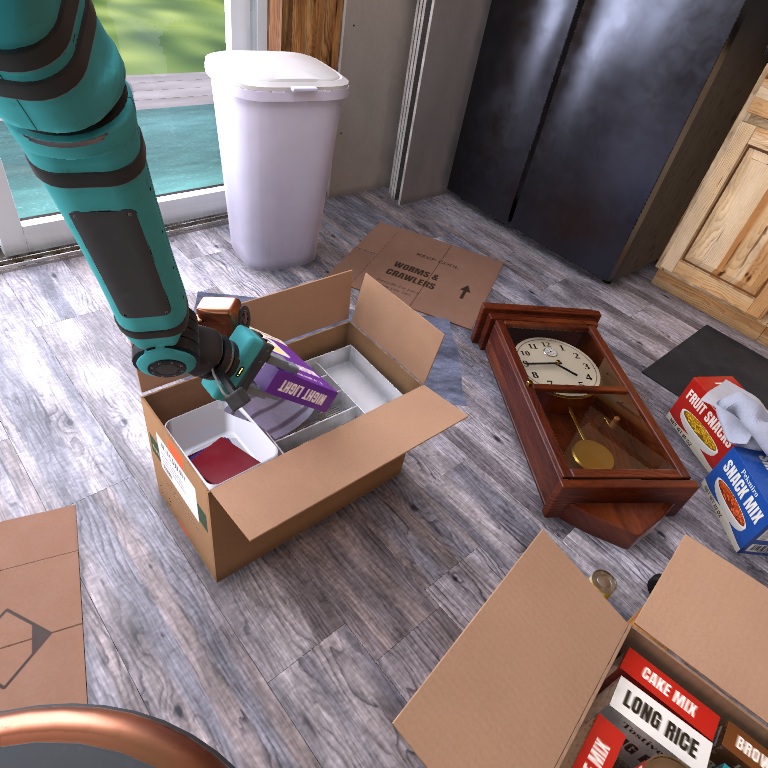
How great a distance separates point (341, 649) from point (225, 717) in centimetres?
23.3

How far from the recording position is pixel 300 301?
1200 mm

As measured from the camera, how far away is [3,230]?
1.747 m

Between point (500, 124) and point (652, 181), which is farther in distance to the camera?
point (500, 124)

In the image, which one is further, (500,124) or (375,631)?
(500,124)

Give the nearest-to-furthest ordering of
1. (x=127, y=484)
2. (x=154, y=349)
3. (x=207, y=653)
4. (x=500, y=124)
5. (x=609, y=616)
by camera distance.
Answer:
(x=154, y=349) < (x=609, y=616) < (x=207, y=653) < (x=127, y=484) < (x=500, y=124)

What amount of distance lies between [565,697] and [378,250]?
5.931 ft

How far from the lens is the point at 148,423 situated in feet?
3.573

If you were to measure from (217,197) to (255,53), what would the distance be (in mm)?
609

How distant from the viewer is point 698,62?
68.21 inches

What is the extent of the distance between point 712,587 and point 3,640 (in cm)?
120.0

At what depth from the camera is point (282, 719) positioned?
0.972m

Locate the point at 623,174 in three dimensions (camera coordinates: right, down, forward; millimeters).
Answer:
(877, -767, 2023)

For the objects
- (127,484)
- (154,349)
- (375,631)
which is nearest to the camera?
(154,349)

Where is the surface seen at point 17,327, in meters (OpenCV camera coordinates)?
(-1.056, -0.163, 1.591)

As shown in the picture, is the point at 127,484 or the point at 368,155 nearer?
the point at 127,484

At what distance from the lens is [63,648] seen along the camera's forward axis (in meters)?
0.994

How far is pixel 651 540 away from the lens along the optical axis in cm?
138.3

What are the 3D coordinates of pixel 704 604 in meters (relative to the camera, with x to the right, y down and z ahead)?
(0.480, 0.330, 0.828)

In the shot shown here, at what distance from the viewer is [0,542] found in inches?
44.11

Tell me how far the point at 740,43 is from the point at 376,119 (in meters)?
1.350

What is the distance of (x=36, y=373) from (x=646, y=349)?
1962 mm

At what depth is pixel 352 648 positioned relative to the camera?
107.9cm
